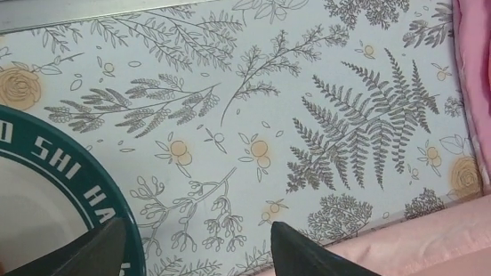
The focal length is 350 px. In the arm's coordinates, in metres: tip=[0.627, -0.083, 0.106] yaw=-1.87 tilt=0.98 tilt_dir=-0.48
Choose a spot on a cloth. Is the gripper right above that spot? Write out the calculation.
Cloth: at (436, 252)
Going straight down, the gripper lands at: (164, 224)
Offset right in the picture ≈ 0.224 m
Offset up in the picture ≈ -0.023 m
Picture right, in the arm's axes = (cos(yaw), sin(yaw)) = (cos(-1.87), sin(-1.87)) = (-0.295, -0.956)
Picture up, in the arm's axes = (-sin(yaw), cos(yaw)) = (0.956, -0.295)
Move = offset right × picture right + offset up × picture up = 0.224 × (-0.295, -0.956) + (-0.023) × (0.956, -0.295) = (-0.088, -0.207) m
New position = tip + move = (0.627, -0.083) + (-0.088, -0.207) = (0.539, -0.290) m
Distance to move = √((-0.088)² + (-0.207)²) = 0.225 m
Lined up (within 0.02 m)? 0.225 ≥ 0.02, so no
